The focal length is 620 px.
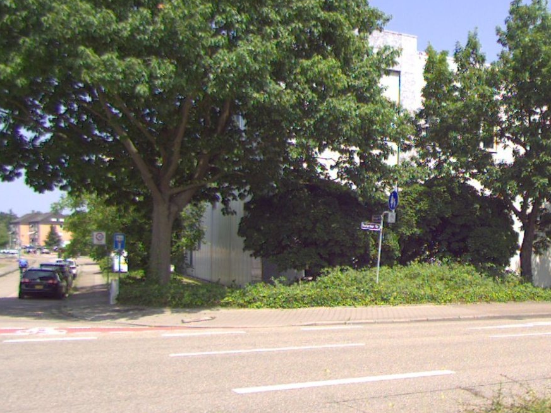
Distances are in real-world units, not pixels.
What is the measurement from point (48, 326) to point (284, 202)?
1163 cm

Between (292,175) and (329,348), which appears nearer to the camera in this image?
(329,348)

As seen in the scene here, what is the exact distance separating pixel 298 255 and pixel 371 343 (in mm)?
13264

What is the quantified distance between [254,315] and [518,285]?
10.1 m

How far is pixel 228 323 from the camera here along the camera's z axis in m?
16.2

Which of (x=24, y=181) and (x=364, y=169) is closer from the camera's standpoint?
(x=364, y=169)

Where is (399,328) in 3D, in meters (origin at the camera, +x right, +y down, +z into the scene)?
(2.74, 2.59, 13.47)

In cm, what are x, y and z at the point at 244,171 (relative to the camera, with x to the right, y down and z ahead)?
(-110, -128, 2496)

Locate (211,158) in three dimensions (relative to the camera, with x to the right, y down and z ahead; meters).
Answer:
(-2.36, -1.73, 25.26)

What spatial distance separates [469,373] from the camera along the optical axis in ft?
25.3

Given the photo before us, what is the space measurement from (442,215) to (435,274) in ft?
16.7

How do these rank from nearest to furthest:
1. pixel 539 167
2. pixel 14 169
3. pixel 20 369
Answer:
pixel 20 369 < pixel 539 167 < pixel 14 169

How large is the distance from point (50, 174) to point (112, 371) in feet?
62.1

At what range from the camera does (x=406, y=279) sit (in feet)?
71.9

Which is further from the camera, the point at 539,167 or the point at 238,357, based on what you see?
the point at 539,167

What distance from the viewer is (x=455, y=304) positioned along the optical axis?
60.6ft

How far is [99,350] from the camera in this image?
34.9ft

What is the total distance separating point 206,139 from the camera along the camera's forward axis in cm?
2466

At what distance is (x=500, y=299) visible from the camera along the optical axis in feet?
66.5

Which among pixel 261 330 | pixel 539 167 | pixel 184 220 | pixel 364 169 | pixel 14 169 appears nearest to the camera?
pixel 261 330

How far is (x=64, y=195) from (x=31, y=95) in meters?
9.50

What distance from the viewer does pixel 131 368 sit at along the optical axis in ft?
28.5

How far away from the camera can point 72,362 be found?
943 cm
